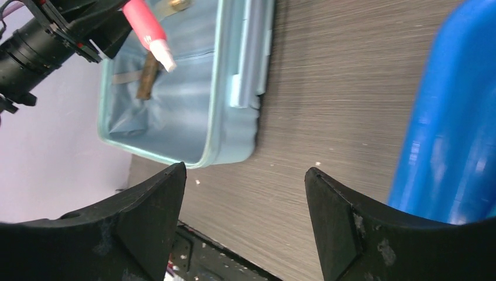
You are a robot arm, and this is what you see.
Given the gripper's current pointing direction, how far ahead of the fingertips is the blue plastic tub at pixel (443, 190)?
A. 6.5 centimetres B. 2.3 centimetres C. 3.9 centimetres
C
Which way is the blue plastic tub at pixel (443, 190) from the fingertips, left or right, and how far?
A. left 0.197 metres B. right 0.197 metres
B
